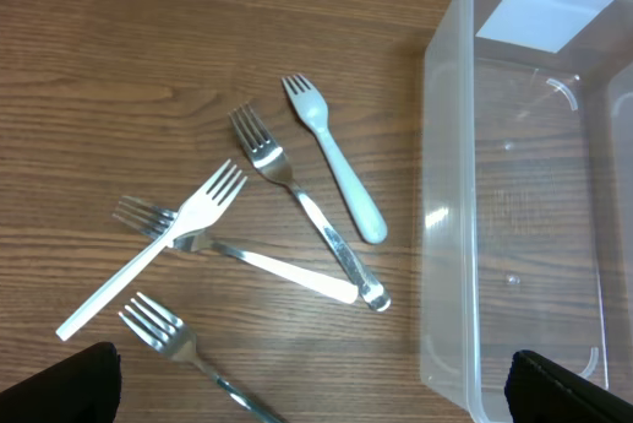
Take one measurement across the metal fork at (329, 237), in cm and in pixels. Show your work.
Physical span ≈ 20.1 cm
Endpoints: (232, 111), (385, 309)
Apparent span = √((385 − 232)² + (309 − 111)²) = 250 px
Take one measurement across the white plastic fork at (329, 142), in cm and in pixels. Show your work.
Physical span ≈ 15.8 cm
Endpoints: (294, 74), (381, 240)
Apparent span = √((381 − 294)² + (240 − 74)²) = 187 px
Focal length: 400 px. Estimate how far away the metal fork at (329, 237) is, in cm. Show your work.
Depth = focal length × physical span / apparent span = 400 × 20.1 / 250 = 32.2 cm
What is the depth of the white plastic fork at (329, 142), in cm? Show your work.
Depth = focal length × physical span / apparent span = 400 × 15.8 / 187 = 33.8 cm
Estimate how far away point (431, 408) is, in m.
0.296
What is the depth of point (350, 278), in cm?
30.8
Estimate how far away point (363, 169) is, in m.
0.332
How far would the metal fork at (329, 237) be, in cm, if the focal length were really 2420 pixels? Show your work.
Depth = focal length × physical span / apparent span = 2420 × 20.1 / 250 = 194.6 cm
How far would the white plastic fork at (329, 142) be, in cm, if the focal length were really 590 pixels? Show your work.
Depth = focal length × physical span / apparent span = 590 × 15.8 / 187 = 49.9 cm
